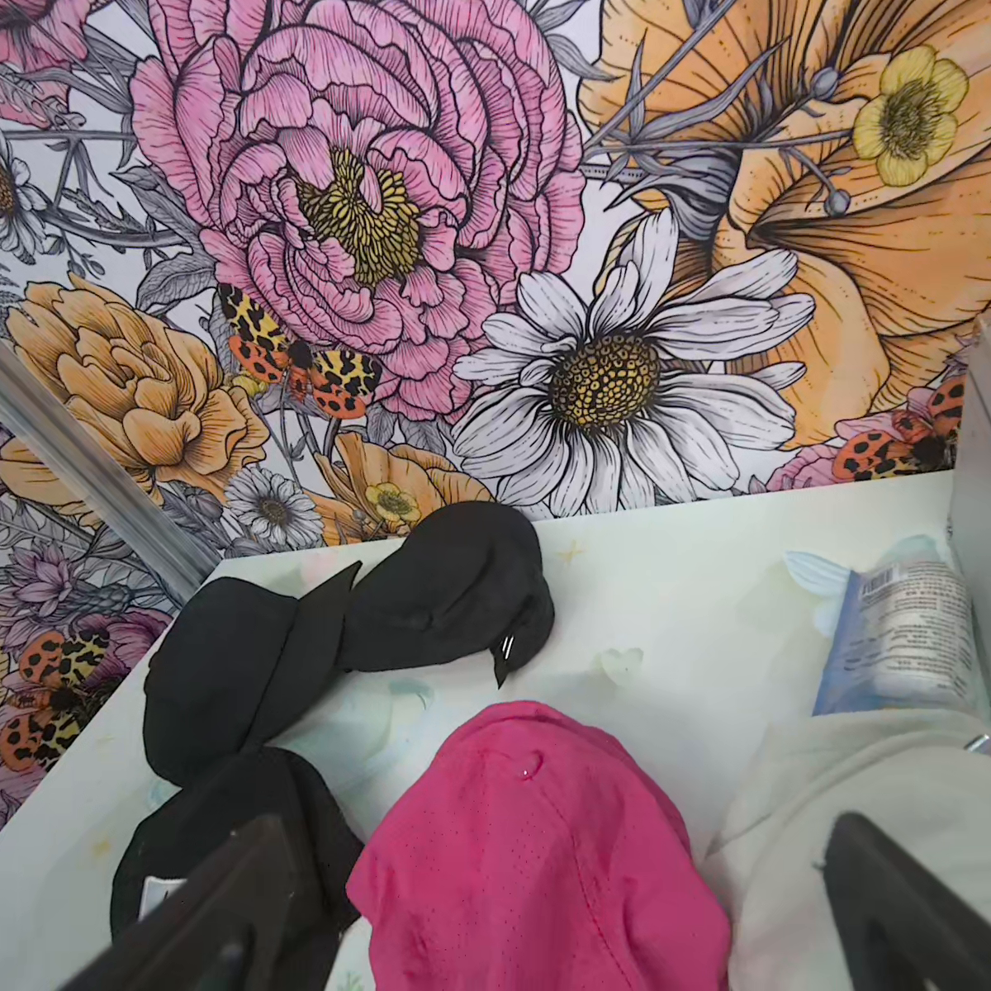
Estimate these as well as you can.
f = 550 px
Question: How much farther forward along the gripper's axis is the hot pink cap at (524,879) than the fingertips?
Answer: 9.3 centimeters

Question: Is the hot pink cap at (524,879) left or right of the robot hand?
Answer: Left

